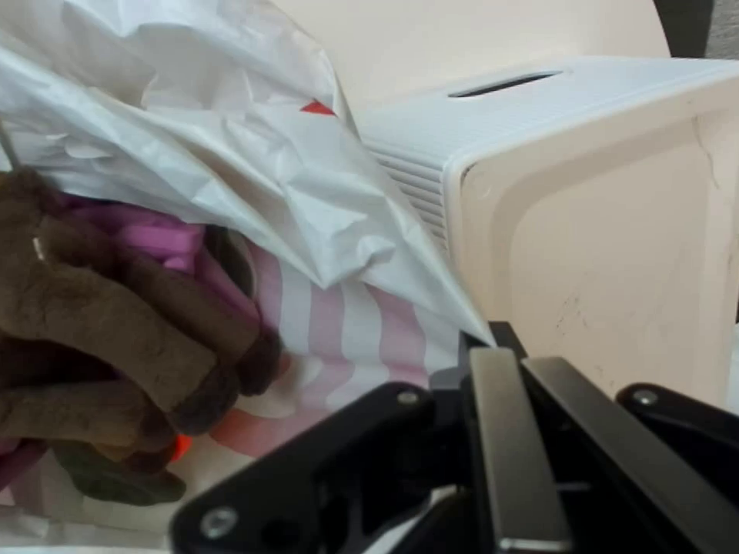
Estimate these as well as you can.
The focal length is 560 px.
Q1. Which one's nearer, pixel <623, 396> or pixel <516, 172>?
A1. Pixel <623, 396>

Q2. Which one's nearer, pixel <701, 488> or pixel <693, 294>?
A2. Pixel <701, 488>

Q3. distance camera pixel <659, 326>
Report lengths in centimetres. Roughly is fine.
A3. ~42cm

